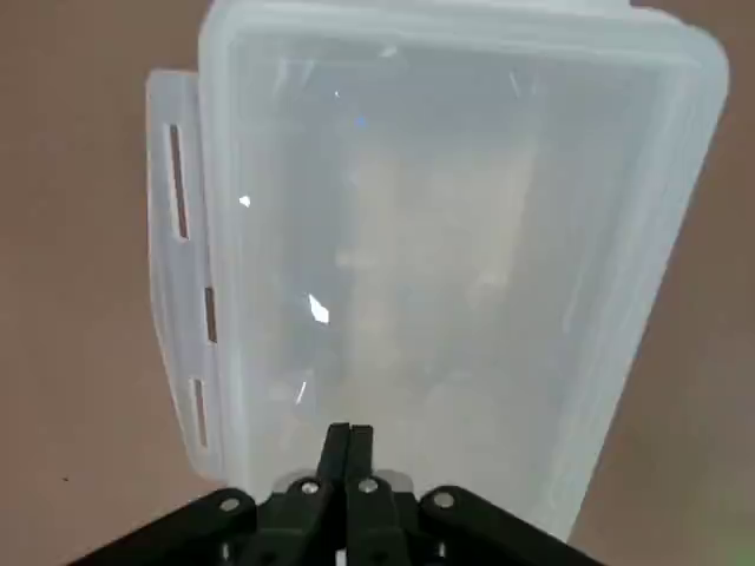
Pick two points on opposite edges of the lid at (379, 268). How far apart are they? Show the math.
Physical size ≈ 26.7 cm
Endpoints: (211, 266), (662, 272)
Size in the image = √((662 − 211)² + (272 − 266)²) = 451 px
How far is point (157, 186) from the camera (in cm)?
25.5
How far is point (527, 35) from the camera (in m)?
0.219
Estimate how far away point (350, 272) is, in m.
0.261
